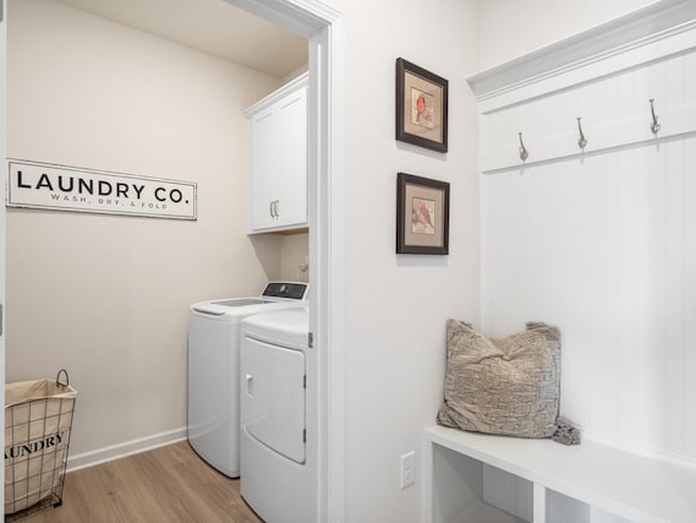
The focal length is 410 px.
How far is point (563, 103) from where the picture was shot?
170 cm

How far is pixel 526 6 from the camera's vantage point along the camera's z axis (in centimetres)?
180

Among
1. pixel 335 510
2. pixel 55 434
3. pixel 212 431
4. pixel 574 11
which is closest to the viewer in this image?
pixel 335 510

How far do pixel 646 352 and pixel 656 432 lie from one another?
0.28m

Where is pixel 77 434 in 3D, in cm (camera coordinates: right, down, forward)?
(-162, 103, 244)

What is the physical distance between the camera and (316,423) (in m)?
1.41

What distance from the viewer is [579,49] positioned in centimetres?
162

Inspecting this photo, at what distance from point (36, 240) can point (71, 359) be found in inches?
28.4

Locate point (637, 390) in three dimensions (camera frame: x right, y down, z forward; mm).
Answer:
(1058, 469, 1493)

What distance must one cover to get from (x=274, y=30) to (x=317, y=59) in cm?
146

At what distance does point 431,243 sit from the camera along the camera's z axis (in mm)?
1697

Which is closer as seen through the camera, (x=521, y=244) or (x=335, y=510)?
(x=335, y=510)

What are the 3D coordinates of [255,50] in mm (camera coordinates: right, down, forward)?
(-665, -1505, 2921)

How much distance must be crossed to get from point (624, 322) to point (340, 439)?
3.72 ft

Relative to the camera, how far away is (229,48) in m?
2.89

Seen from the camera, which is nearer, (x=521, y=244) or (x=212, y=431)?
(x=521, y=244)

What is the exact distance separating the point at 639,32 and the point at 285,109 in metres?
1.93

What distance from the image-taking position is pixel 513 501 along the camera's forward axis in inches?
71.7

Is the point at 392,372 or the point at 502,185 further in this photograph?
the point at 502,185

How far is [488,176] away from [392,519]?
1534 millimetres

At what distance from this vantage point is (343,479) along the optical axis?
140 cm

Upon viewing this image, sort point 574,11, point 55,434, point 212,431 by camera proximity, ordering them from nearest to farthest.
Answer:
point 574,11, point 55,434, point 212,431

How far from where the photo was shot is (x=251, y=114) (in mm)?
3077
